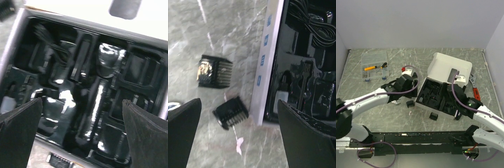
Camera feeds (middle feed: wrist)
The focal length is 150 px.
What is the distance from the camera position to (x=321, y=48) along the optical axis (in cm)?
22.7

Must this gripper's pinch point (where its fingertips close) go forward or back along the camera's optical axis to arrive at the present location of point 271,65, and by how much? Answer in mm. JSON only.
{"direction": "forward", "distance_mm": 46}

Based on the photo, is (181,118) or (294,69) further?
(294,69)

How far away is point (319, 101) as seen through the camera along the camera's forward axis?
23.3 centimetres

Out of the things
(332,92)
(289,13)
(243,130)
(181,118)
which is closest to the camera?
(181,118)

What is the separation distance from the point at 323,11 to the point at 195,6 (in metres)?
0.191

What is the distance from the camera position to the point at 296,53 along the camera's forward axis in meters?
0.215

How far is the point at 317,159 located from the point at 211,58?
19.7 cm

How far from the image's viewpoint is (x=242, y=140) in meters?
0.262

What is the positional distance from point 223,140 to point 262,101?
11.0 centimetres

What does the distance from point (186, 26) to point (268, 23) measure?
12.2cm

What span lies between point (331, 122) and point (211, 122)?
189 mm

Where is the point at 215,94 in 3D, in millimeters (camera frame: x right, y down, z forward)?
(-59, 16, 242)

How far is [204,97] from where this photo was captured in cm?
23.9

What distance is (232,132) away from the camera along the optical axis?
0.256 metres

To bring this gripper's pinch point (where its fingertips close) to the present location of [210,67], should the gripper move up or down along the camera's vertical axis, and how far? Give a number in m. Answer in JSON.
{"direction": "up", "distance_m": 0.044}

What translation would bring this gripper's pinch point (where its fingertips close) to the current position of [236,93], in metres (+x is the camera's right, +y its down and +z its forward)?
(-0.013, -0.003, 0.101)

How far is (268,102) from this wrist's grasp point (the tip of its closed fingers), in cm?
6.9

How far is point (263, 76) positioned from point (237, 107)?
2.94 inches

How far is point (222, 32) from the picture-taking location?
0.772ft

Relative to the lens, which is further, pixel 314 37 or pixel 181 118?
pixel 314 37

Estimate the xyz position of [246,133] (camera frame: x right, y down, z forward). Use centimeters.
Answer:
(-1.0, 8.6, 26.2)

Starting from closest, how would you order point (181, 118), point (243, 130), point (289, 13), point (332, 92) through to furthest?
point (181, 118) < point (289, 13) < point (332, 92) < point (243, 130)

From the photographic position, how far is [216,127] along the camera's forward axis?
249 millimetres

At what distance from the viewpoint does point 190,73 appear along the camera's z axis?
0.230m

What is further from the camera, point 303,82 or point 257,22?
point 257,22

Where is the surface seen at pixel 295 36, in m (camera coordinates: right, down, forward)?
(0.061, -0.066, 0.215)
